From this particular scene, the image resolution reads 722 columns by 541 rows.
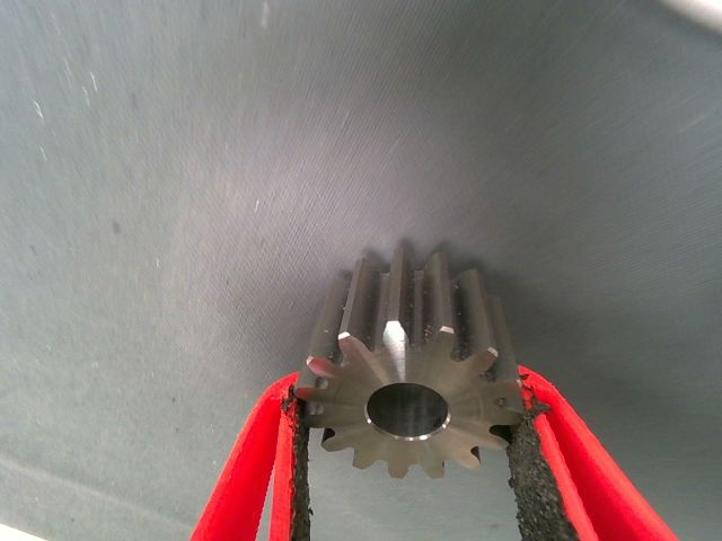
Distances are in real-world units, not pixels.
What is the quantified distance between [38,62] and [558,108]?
0.324 feet

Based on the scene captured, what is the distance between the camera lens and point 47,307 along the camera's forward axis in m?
0.117

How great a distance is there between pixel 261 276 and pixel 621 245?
0.079 m

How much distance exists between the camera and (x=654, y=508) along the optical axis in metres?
0.130

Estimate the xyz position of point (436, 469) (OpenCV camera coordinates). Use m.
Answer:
(0.014, 0.042, 0.089)

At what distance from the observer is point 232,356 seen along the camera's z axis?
0.118m

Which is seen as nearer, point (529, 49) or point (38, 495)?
point (529, 49)

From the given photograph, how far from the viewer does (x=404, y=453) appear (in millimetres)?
86

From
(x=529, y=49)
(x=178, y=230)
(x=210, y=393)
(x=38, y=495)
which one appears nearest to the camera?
(x=529, y=49)

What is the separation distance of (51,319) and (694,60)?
15.8cm

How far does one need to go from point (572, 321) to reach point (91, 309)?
123 mm

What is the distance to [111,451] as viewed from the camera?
14.9 centimetres

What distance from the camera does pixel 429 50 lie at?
2.93 inches

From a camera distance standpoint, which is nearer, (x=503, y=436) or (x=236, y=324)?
(x=503, y=436)

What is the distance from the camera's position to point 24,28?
3.17 inches

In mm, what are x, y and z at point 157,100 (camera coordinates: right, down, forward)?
(-41, -32, 84)

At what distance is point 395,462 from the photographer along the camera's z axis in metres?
0.088
